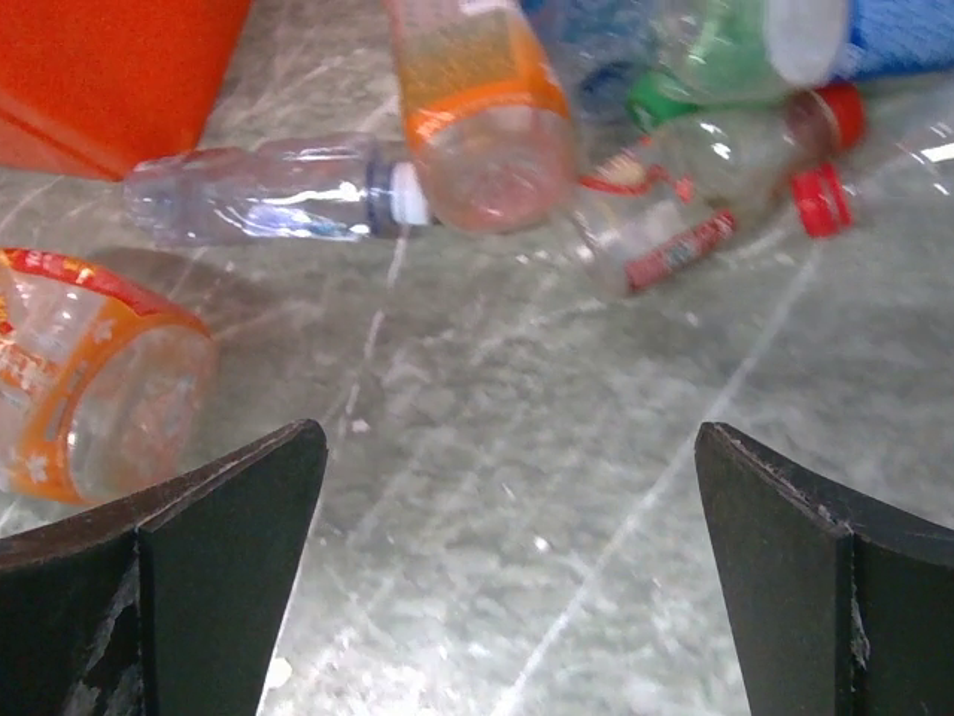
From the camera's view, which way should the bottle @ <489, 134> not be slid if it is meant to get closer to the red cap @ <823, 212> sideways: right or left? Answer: left
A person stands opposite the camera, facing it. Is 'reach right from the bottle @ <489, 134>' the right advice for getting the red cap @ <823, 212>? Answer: no
